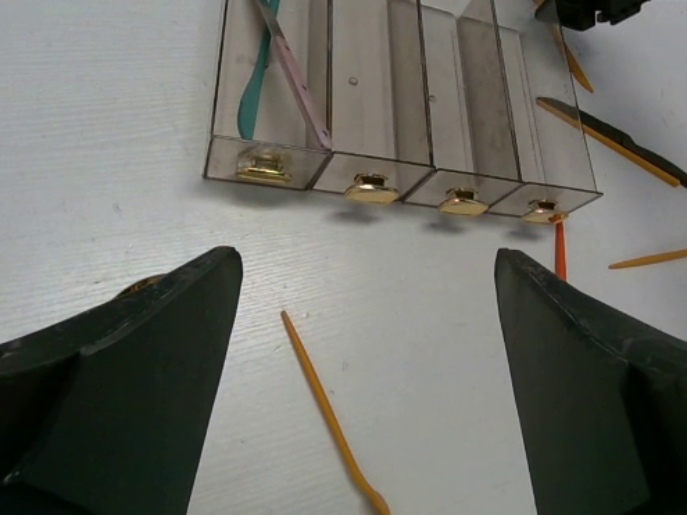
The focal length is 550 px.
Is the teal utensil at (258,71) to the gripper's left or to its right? left
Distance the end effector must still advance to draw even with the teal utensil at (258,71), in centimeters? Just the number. 28.2
